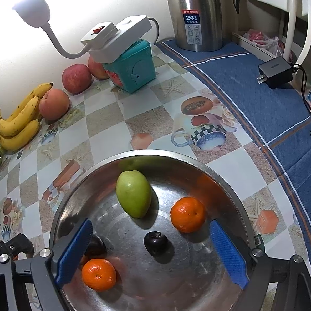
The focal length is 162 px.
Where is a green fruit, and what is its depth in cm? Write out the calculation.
Location: (133, 194)
Endpoints: (133, 170), (133, 218)
Span in the image = 218 - 170 = 48 px
True span: about 5.3 cm
Distance = focal length * true span / span in the image = 162 * 5.3 / 48 = 17.9 cm
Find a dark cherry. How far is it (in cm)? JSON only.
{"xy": [156, 242], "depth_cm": 15.2}
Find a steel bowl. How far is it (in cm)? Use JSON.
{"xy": [186, 275], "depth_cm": 15.3}
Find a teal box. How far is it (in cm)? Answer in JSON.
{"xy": [133, 71], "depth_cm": 23.5}
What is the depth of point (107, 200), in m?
0.206
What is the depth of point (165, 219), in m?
0.182
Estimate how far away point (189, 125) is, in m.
0.218
